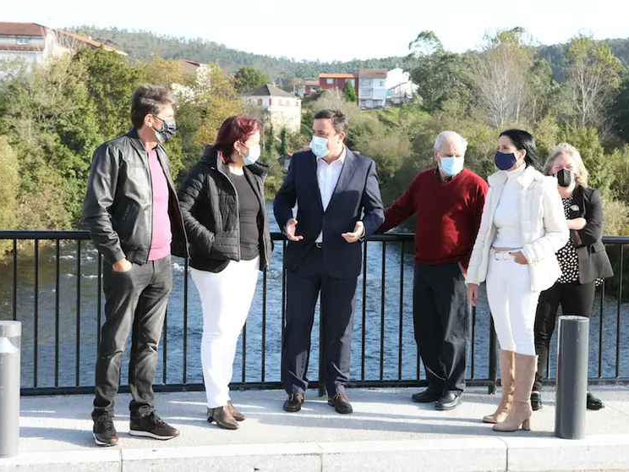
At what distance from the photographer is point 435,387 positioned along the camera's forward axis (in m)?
6.20

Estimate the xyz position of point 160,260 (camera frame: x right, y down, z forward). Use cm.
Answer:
(-93, 15, 515)

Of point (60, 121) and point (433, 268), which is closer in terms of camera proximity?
point (433, 268)

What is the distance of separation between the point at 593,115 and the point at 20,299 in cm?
5208

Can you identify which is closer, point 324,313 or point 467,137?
point 324,313

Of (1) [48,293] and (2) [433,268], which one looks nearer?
(2) [433,268]

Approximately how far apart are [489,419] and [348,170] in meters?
1.92

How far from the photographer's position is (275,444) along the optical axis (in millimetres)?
5096

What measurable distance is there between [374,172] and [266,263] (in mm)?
1012

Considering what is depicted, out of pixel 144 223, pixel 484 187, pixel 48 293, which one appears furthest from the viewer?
pixel 48 293

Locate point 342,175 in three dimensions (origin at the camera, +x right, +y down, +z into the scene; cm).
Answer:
(19, -41, 582)

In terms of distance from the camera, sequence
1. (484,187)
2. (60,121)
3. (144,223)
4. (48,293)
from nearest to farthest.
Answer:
1. (144,223)
2. (484,187)
3. (48,293)
4. (60,121)

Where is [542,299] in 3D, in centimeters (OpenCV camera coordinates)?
(162, 45, 610)

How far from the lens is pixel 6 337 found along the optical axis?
15.6 ft

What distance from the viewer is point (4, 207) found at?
40.1m

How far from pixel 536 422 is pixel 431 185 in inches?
69.0

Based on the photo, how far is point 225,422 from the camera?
5387mm

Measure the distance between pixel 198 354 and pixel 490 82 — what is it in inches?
2077

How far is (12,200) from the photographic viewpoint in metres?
40.7

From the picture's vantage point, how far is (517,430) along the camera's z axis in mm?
5555

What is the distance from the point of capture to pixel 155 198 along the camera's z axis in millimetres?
5049

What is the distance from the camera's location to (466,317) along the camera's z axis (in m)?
6.10

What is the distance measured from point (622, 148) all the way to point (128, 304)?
57438 mm
